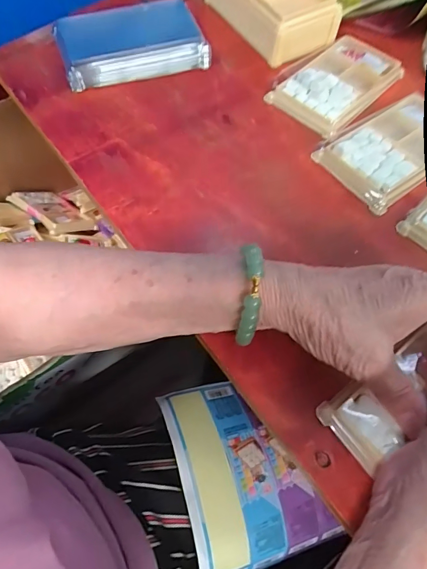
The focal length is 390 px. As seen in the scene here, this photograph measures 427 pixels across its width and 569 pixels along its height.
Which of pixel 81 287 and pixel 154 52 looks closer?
pixel 81 287

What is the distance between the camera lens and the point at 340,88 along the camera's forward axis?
381mm

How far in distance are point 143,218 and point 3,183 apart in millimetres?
394

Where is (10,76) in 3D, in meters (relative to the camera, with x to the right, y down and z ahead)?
(-0.201, -0.206, 0.390)

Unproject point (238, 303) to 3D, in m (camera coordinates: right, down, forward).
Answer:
(0.014, 0.011, 0.224)

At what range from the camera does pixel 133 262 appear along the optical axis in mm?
224

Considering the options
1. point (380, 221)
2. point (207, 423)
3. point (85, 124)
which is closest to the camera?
point (380, 221)

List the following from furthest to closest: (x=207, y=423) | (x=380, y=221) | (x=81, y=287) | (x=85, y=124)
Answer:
(x=207, y=423) > (x=85, y=124) > (x=380, y=221) > (x=81, y=287)

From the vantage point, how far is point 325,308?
8.49 inches

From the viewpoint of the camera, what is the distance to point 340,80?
1.260 ft

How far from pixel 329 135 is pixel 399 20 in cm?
23.0

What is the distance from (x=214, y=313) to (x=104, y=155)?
0.19 meters

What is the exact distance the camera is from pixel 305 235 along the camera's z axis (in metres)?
0.32

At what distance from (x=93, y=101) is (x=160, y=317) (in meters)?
0.25

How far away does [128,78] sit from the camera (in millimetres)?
387

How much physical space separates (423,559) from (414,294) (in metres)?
0.12

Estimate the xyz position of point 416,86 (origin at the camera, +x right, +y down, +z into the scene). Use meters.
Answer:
(0.217, -0.211, 0.421)

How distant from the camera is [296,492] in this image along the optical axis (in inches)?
15.63

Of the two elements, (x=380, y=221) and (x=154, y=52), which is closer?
(x=380, y=221)

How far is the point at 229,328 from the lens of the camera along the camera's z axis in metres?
0.24

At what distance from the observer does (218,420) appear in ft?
1.34

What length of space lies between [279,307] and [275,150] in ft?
0.64

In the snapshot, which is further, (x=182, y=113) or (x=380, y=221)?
(x=182, y=113)
